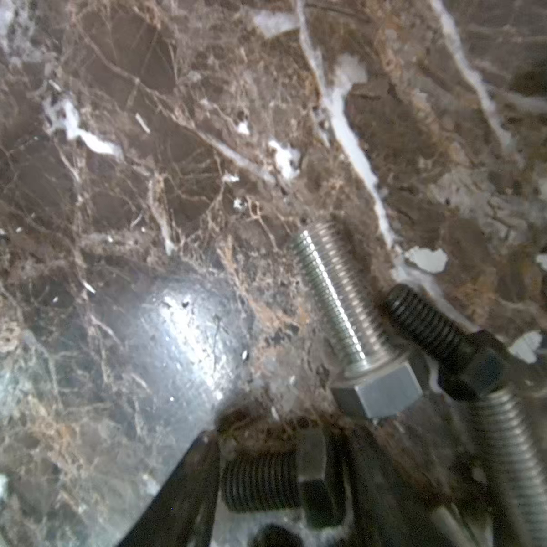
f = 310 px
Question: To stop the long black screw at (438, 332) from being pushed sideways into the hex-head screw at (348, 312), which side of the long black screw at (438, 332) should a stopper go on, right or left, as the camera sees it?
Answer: Left

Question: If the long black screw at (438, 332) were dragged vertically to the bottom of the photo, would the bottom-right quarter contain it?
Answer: Yes

